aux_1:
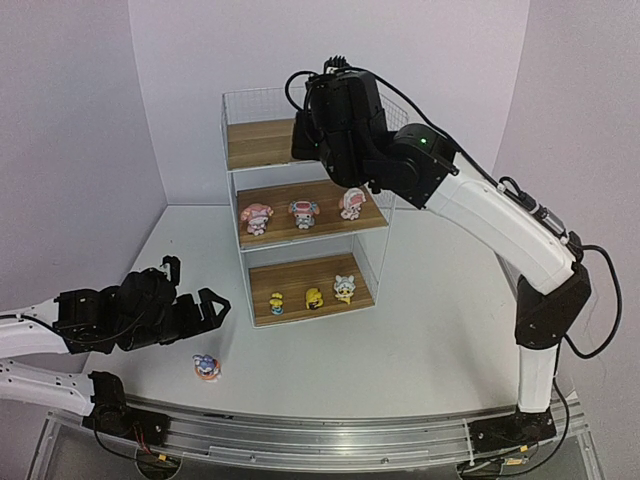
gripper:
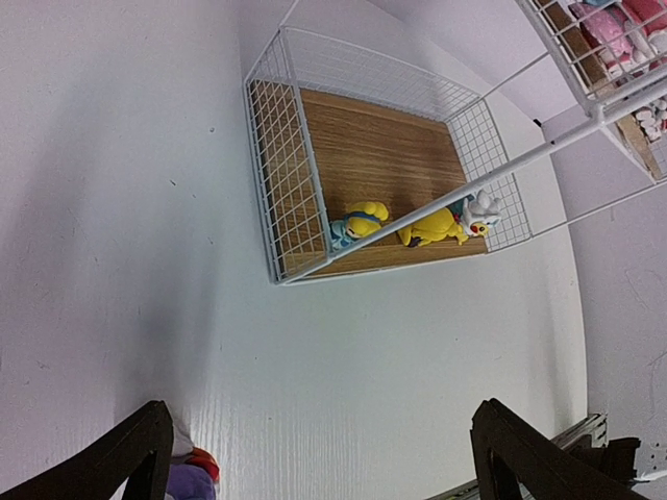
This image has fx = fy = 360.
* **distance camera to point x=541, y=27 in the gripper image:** 91 mm
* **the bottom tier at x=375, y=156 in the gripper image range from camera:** 361 mm
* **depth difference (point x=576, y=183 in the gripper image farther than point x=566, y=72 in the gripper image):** 624 mm
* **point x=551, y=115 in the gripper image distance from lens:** 780 mm
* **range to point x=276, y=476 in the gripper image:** 227 mm
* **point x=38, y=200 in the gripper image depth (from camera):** 192 mm
